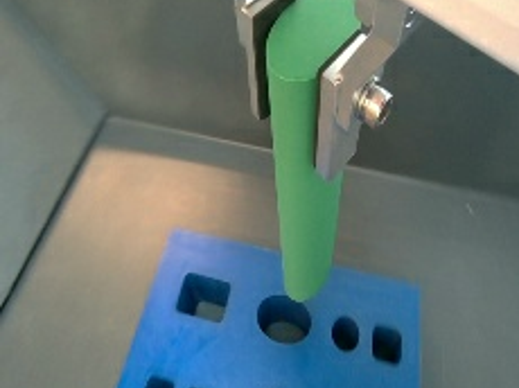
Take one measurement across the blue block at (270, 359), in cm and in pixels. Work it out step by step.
True size ≈ 23.3 cm
Edge pixels: (127, 359), (418, 359)
Size in pixels = 418 − 127 = 291 px
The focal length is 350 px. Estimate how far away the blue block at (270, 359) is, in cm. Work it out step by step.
Distance from the camera = focal length × true size ÷ size in pixels = 350 × 23.3 ÷ 291 = 28.0 cm
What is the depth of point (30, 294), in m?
0.364
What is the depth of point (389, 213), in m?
0.395
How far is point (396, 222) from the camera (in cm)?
38.9
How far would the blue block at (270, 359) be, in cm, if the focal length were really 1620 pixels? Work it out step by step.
Distance from the camera = focal length × true size ÷ size in pixels = 1620 × 23.3 ÷ 291 = 129.7 cm
